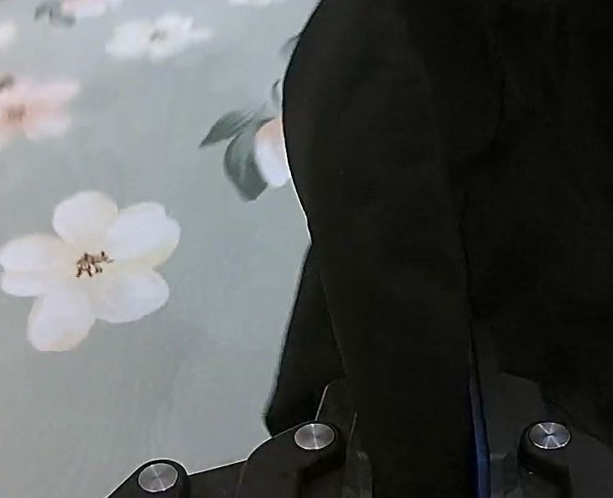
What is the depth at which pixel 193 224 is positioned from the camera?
503mm

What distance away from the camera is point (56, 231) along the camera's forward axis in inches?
18.89

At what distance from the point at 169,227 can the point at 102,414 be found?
20.6 cm

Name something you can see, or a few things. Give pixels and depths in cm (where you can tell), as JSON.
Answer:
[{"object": "green floral bedspread", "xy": [30, 214], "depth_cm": 49.2}, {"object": "large black garment", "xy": [531, 130]}]

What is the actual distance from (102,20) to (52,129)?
0.397 meters

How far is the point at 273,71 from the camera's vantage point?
75.6cm

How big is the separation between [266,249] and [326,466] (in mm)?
407

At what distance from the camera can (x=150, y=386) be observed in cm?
36.9

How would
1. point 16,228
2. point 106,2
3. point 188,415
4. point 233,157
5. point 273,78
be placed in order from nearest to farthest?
1. point 188,415
2. point 16,228
3. point 233,157
4. point 273,78
5. point 106,2

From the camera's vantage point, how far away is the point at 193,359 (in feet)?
1.282

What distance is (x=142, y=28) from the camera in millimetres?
858

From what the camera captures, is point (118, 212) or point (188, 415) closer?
point (188, 415)

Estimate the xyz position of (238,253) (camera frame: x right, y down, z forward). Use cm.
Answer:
(-6.3, 0.4, 47.7)

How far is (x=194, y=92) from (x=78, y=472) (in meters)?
0.529

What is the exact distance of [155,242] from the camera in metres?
0.480

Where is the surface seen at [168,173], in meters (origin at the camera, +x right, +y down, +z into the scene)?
(-0.157, -0.079, 0.557)

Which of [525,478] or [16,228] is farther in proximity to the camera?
[16,228]

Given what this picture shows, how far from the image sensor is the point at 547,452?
69mm
